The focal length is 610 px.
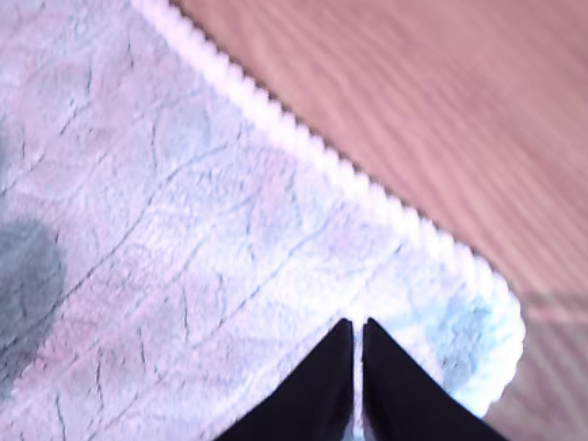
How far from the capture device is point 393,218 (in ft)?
0.587

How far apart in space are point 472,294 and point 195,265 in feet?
0.280

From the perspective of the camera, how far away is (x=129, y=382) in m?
0.199

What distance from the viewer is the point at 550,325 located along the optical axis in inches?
6.41

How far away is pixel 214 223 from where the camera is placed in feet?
0.644

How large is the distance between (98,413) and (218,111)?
0.103 m

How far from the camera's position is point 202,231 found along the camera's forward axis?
0.647 ft

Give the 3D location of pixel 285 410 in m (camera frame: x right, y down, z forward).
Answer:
(-0.001, 0.028, 0.091)

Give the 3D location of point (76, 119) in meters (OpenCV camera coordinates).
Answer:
(-0.073, -0.034, 0.216)

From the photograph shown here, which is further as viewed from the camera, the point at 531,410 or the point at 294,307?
the point at 294,307

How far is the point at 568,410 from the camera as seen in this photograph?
0.159 meters

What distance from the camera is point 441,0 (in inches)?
7.15

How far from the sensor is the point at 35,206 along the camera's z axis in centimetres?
21.6

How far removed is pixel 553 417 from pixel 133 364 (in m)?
0.126

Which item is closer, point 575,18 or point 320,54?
point 575,18

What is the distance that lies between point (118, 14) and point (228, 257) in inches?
3.68

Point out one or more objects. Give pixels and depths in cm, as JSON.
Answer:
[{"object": "towel", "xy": [176, 221], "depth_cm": 20.0}]
